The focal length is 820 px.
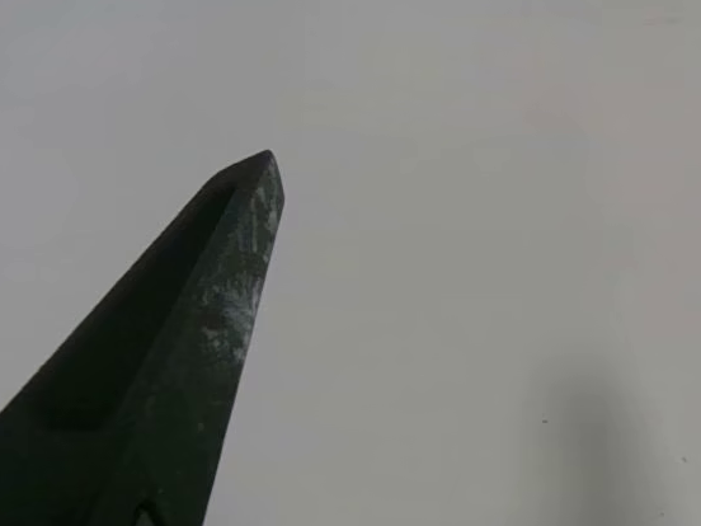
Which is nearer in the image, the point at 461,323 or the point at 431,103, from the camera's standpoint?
the point at 461,323

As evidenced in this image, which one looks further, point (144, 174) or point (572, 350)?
point (144, 174)

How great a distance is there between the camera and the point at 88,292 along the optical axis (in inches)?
9.55

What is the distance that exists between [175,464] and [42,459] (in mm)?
14

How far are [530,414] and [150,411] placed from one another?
0.13m

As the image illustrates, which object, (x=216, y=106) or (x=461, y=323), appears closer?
(x=461, y=323)

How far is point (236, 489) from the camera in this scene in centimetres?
19.4

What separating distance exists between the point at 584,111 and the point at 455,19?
74 mm

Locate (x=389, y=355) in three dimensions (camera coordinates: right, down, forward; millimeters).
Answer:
(11, 23, 210)

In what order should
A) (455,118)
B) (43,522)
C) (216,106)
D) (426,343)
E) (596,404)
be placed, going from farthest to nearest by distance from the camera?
(216,106) → (455,118) → (426,343) → (596,404) → (43,522)

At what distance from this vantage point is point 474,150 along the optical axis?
0.26 m

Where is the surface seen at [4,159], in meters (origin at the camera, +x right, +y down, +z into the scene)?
(-0.108, -0.034, 0.288)

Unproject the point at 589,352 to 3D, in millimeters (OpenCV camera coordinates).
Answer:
(60, 23, 199)

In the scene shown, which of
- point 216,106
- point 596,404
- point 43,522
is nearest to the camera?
point 43,522

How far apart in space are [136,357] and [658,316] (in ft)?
0.50

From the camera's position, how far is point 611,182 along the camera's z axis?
235 mm

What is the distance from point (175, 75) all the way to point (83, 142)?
4.1 centimetres

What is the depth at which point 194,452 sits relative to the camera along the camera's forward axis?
9.2 cm

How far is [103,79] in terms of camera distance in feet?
1.02

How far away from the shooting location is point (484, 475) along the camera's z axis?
0.602ft

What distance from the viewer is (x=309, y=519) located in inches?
7.32

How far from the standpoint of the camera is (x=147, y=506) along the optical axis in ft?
0.26
